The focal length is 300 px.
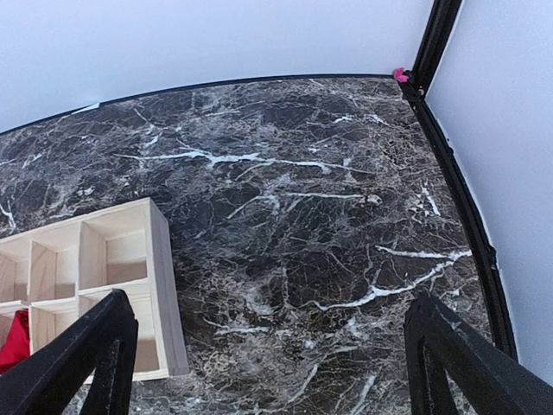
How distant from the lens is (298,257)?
285 mm

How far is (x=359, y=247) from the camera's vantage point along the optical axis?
28.7cm

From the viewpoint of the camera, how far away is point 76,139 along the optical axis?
38.2 cm

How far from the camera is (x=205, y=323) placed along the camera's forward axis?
25.6 cm

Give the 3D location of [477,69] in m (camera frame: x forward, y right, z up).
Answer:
(0.309, 0.291, 0.192)

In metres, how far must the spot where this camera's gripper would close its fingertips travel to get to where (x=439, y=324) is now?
0.046

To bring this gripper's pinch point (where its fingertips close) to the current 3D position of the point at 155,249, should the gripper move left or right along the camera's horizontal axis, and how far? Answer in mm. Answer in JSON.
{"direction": "left", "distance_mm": 98}

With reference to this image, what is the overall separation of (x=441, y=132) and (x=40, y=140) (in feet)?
2.125

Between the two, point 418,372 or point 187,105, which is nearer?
point 418,372

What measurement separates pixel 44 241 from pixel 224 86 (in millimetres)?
323

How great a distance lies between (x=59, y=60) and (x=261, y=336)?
1.604ft

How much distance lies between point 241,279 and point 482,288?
259 millimetres

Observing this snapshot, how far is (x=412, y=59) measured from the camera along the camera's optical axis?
41.9 centimetres

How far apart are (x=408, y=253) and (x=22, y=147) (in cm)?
60.5

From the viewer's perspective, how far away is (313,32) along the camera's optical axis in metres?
0.379

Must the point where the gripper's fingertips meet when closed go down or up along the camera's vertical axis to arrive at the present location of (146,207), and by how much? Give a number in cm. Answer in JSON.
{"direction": "up", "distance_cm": 3.1}

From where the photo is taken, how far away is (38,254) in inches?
10.19

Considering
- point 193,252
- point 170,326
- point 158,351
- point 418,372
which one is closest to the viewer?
point 418,372

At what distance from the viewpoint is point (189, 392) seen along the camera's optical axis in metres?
0.224

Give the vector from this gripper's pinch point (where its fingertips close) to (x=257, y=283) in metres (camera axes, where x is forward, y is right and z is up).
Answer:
(0.193, -0.010, -0.041)

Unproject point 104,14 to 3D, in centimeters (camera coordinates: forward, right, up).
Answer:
(30.8, -22.8, 27.0)

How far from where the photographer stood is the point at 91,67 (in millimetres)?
378

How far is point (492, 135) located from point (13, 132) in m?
0.798

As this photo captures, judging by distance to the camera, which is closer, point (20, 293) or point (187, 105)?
point (20, 293)

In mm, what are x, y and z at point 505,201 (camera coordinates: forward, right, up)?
(287, 296, 9)

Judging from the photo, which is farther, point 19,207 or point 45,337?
point 19,207

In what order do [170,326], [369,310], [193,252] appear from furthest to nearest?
1. [193,252]
2. [369,310]
3. [170,326]
